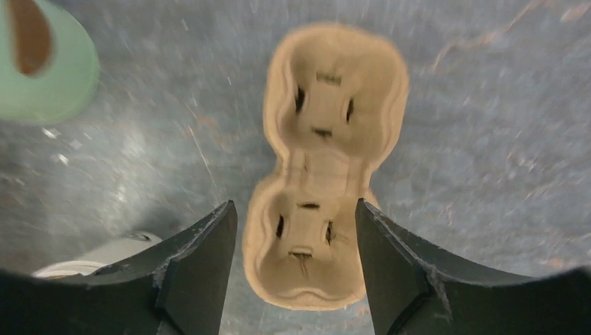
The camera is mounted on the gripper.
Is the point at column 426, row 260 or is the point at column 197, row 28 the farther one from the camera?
The point at column 197, row 28 sits farther back.
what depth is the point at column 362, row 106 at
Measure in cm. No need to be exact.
Roughly 28 cm.
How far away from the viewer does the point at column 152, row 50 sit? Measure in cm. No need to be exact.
The point at column 152, row 50 sits about 30 cm away.
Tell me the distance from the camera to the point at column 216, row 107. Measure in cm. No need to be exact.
Estimated at 31 cm.
